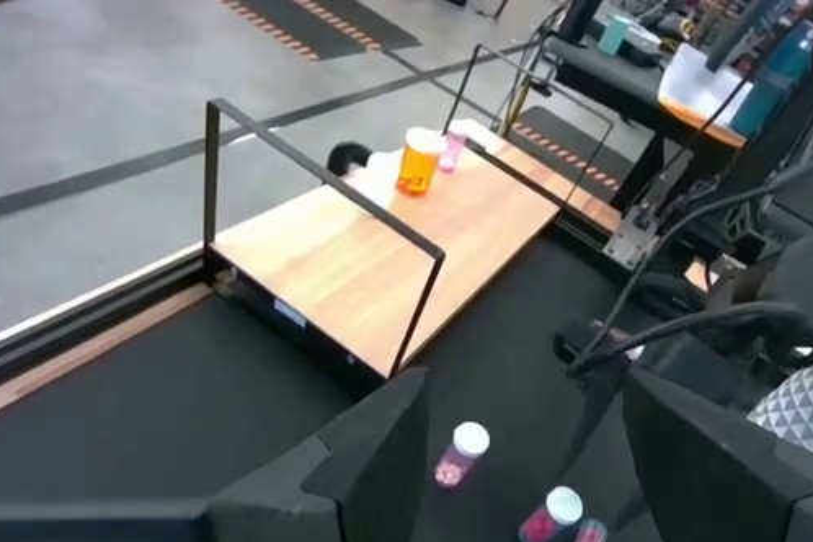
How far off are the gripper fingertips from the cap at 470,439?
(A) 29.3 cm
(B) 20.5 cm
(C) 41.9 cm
(A)

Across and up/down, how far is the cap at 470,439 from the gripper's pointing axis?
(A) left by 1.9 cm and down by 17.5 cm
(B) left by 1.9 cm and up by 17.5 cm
(A)

